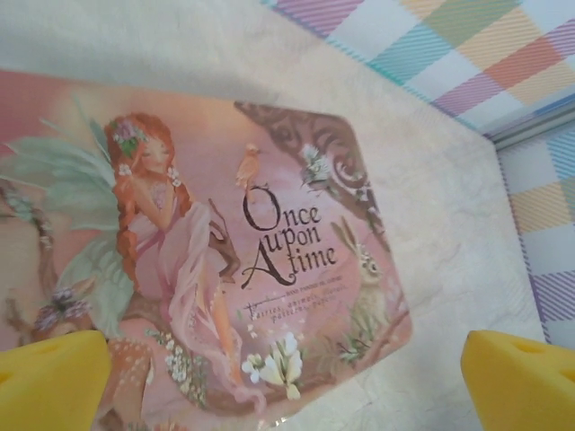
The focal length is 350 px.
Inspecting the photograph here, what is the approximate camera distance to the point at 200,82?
31.4cm

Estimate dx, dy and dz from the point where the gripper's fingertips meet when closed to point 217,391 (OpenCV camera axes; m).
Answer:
(-0.030, 0.044, 0.066)

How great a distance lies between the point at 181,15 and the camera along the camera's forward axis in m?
0.322

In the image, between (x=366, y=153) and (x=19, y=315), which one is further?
(x=366, y=153)

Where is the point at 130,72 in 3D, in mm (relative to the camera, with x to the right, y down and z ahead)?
(-119, -113, 274)

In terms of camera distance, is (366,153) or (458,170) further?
(458,170)

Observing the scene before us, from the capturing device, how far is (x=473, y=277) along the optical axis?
517mm

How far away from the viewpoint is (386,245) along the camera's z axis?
0.266 metres

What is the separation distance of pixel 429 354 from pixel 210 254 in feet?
1.093

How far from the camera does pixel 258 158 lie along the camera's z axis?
214mm

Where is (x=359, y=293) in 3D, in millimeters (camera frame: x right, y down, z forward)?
(51, 51, 234)

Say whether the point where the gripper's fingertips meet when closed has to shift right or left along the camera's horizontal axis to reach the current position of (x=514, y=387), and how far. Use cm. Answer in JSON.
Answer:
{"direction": "right", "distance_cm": 4.8}

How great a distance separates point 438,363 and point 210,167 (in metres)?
0.367

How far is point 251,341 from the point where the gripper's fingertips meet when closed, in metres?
0.090

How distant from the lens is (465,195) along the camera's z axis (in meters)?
0.583

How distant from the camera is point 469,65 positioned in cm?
55.1

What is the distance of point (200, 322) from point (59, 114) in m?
0.111

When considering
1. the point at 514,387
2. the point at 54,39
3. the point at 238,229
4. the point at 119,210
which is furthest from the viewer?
the point at 54,39

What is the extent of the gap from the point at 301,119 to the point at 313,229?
8.0 centimetres

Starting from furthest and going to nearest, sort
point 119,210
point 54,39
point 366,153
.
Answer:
1. point 366,153
2. point 54,39
3. point 119,210

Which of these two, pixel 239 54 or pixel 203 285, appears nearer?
pixel 203 285

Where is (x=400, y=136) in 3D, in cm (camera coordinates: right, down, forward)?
(16.8, -11.4, 50.3)

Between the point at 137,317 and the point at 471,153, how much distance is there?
0.668 metres

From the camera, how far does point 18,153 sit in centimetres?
13.8

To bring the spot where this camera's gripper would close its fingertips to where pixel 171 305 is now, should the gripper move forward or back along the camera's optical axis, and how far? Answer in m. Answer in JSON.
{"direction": "forward", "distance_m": 0.065}

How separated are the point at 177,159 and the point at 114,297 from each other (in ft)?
0.243

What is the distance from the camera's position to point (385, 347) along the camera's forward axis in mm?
234
